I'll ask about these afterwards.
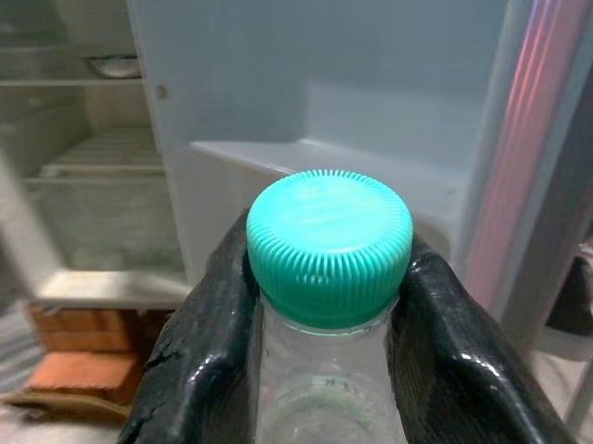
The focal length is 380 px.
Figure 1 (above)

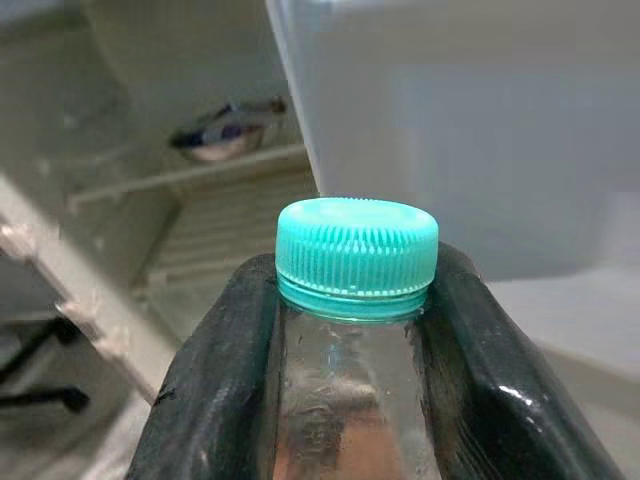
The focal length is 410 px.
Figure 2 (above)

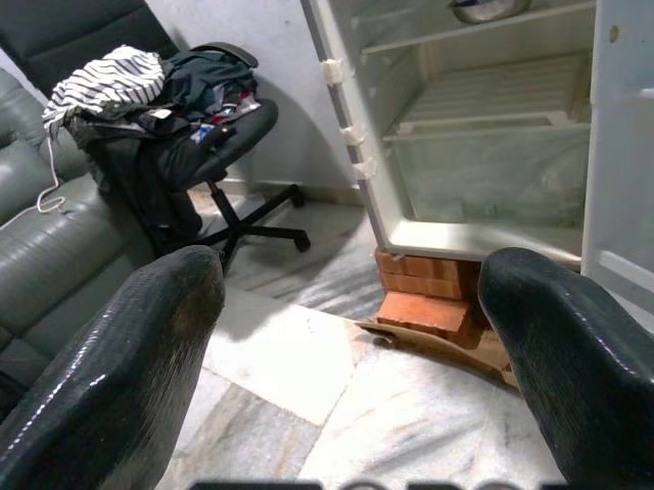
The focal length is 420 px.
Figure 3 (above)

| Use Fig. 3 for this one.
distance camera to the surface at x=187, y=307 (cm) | 8 |
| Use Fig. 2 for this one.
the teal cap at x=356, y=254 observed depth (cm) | 7 |
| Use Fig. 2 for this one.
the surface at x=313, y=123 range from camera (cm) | 22 |
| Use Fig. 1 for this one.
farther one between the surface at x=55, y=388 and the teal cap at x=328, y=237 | surface at x=55, y=388 |
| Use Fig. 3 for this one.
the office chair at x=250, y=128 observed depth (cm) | 123 |
